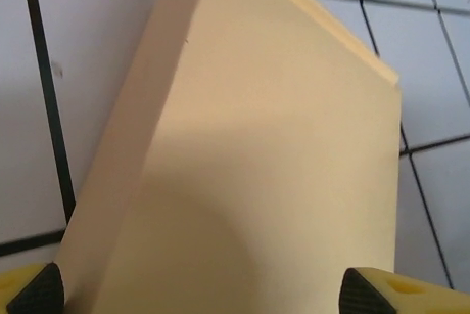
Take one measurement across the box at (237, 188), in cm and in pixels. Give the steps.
Real size ≈ 11.7 cm
Edge pixels: (101, 139), (394, 245)
Apparent size = √((394 − 101)² + (245 − 139)²) = 312 px
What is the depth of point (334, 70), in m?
0.154
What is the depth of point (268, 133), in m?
0.126
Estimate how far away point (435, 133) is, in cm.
26.1
